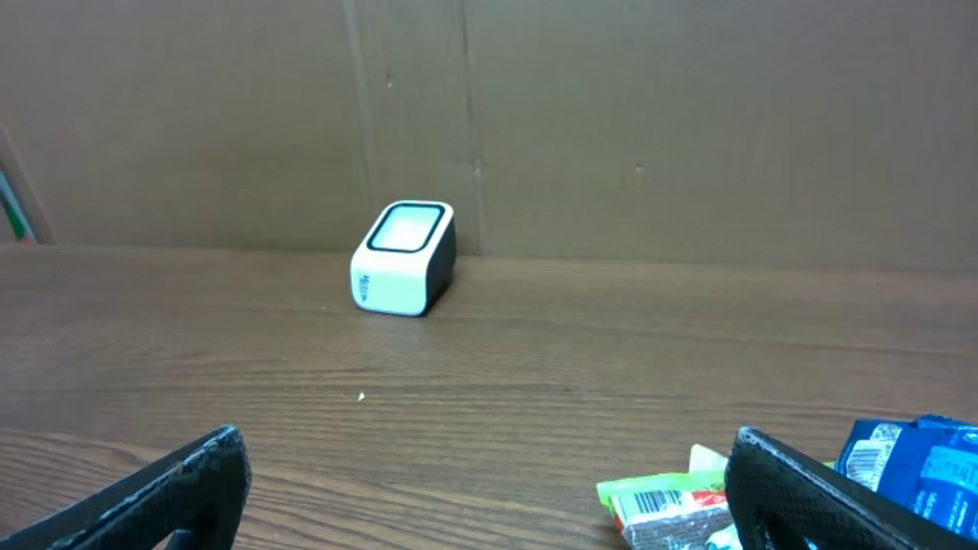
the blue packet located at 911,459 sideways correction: 16.9 cm right
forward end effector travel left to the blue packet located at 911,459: 7.6 cm
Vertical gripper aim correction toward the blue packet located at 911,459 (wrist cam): down
